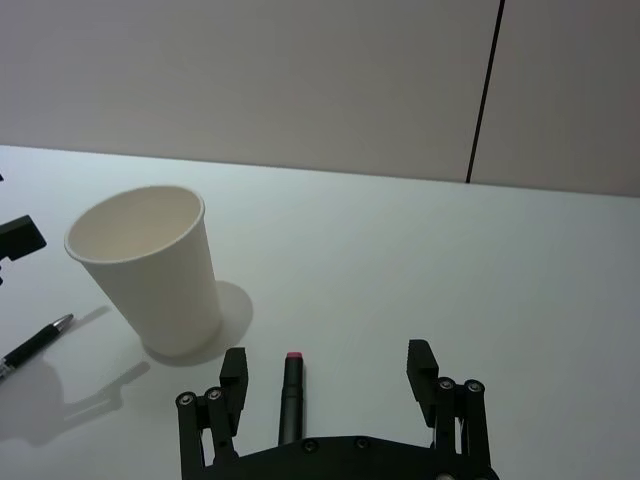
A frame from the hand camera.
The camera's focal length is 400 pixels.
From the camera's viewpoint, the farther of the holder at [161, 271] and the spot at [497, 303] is the spot at [497, 303].
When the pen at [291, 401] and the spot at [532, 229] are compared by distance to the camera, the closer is the pen at [291, 401].
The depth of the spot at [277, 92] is 46.3 cm.
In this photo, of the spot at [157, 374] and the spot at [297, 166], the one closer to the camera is the spot at [157, 374].
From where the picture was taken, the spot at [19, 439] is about 28.5 cm away.
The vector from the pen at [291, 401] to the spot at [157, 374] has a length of 11.9 cm.
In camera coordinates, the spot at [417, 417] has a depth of 27.0 cm.
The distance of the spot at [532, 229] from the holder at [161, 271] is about 35.4 cm.
